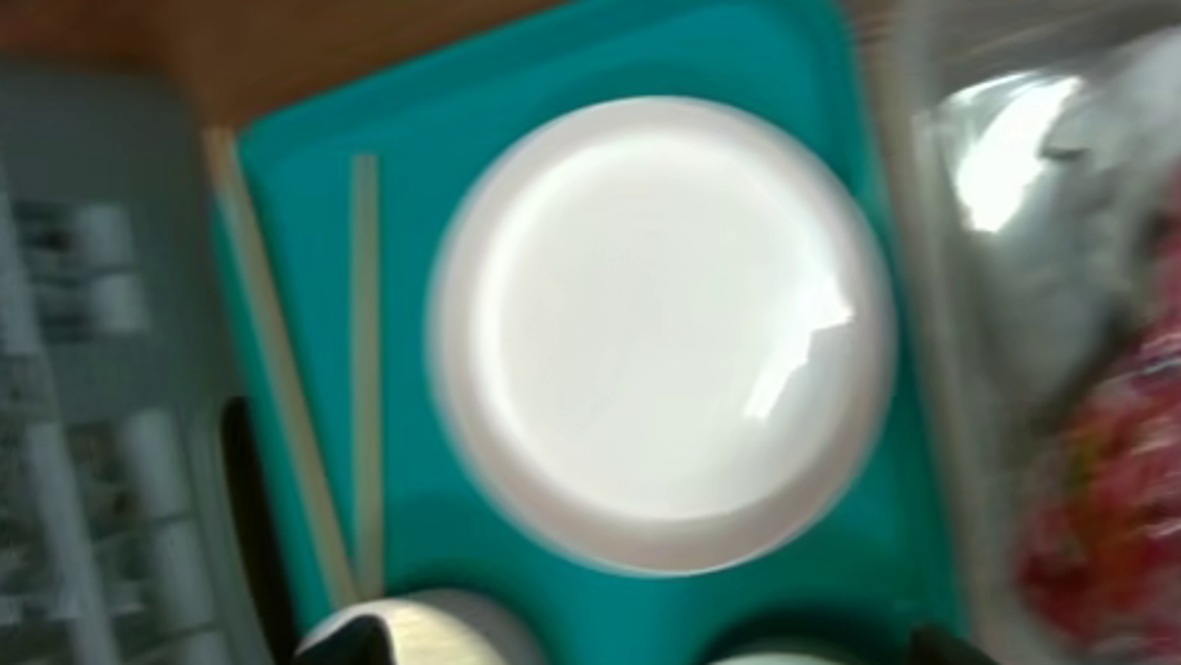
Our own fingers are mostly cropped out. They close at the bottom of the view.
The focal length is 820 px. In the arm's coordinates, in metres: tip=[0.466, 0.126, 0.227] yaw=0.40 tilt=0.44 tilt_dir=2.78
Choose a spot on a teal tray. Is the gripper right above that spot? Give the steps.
Teal tray: at (725, 31)
Where the gripper would land: (835, 384)
Error right in the picture ≈ -0.046 m
Error up in the picture ≈ 0.132 m
Picture right, in the arm's axes = (cos(yaw), sin(yaw)) = (cos(0.40), sin(0.40)) = (0.921, 0.389)
Picture up, in the arm's axes = (-sin(yaw), cos(yaw)) = (-0.389, 0.921)
Move = error right × picture right + error up × picture up = -0.046 × (0.921, 0.389) + 0.132 × (-0.389, 0.921) = (-0.094, 0.104) m
New position = tip + move = (0.466, 0.126) + (-0.094, 0.104) = (0.372, 0.230) m
Length of the move = √((-0.094)² + 0.104²) = 0.140 m
Lined up (within 0.02 m)? 0.140 ≥ 0.02, so no
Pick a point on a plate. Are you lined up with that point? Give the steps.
Plate: at (663, 350)
Where the gripper would land: (835, 384)
Error right in the picture ≈ -0.069 m
Error up in the picture ≈ 0.009 m
Picture right, in the arm's axes = (cos(yaw), sin(yaw)) = (cos(0.40), sin(0.40)) = (0.921, 0.389)
Picture up, in the arm's axes = (-sin(yaw), cos(yaw)) = (-0.389, 0.921)
Move = error right × picture right + error up × picture up = -0.069 × (0.921, 0.389) + 0.009 × (-0.389, 0.921) = (-0.067, -0.019) m
New position = tip + move = (0.466, 0.126) + (-0.067, -0.019) = (0.399, 0.107) m
Length of the move = √((-0.067)² + (-0.019)²) = 0.070 m
Lined up (within 0.02 m)? 0.070 ≥ 0.02, so no
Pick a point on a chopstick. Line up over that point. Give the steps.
Chopstick: at (244, 237)
Where the gripper would land: (835, 384)
Error right in the picture ≈ -0.279 m
Error up in the picture ≈ 0.054 m
Picture right, in the arm's axes = (cos(yaw), sin(yaw)) = (cos(0.40), sin(0.40)) = (0.921, 0.389)
Picture up, in the arm's axes = (-sin(yaw), cos(yaw)) = (-0.389, 0.921)
Move = error right × picture right + error up × picture up = -0.279 × (0.921, 0.389) + 0.054 × (-0.389, 0.921) = (-0.278, -0.059) m
New position = tip + move = (0.466, 0.126) + (-0.278, -0.059) = (0.188, 0.067) m
Length of the move = √((-0.278)² + (-0.059)²) = 0.284 m
Already lined up (within 0.02 m)? 0.284 ≥ 0.02, so no
